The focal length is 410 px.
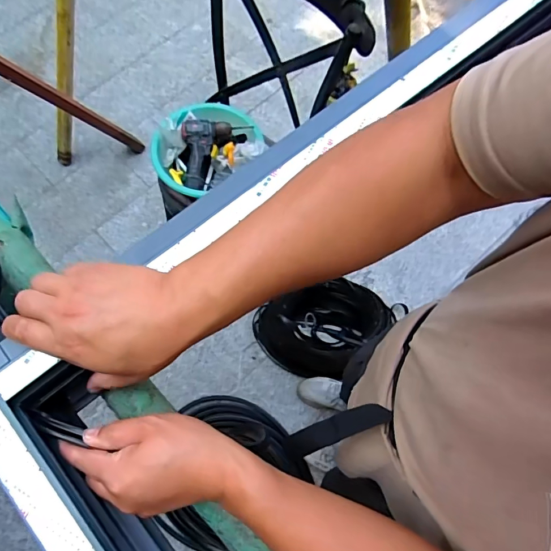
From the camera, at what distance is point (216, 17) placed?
1.190 metres

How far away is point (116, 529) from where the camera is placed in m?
0.328

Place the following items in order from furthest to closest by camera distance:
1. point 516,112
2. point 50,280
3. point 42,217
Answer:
point 42,217 → point 50,280 → point 516,112

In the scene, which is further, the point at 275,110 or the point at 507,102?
the point at 275,110

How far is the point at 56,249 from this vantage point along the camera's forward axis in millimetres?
1665

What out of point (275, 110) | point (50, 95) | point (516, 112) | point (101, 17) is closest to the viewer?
point (516, 112)

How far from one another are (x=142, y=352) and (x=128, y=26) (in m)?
2.336

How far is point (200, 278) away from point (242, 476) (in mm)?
169

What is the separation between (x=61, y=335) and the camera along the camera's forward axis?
1.070ft

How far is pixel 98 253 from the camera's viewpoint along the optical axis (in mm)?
1671

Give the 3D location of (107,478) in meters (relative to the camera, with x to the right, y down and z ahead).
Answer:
(-0.141, 0.170, 0.309)

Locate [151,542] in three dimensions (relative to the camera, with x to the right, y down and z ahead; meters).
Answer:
(-0.120, 0.257, 0.349)

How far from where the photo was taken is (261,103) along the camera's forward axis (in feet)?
6.618

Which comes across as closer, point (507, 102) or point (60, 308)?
point (507, 102)

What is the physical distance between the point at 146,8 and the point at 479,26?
2.200 metres

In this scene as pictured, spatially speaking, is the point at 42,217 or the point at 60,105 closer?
the point at 60,105

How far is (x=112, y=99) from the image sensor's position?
200.3cm

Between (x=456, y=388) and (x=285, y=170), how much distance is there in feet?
0.862

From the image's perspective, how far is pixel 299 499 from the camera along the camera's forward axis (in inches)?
12.63

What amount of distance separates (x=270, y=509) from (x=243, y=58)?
215.5 cm

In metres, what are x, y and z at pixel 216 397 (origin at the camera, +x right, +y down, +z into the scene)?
(-0.223, 0.456, 1.425)

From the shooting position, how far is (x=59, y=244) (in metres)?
1.674

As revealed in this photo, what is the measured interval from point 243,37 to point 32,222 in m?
1.322
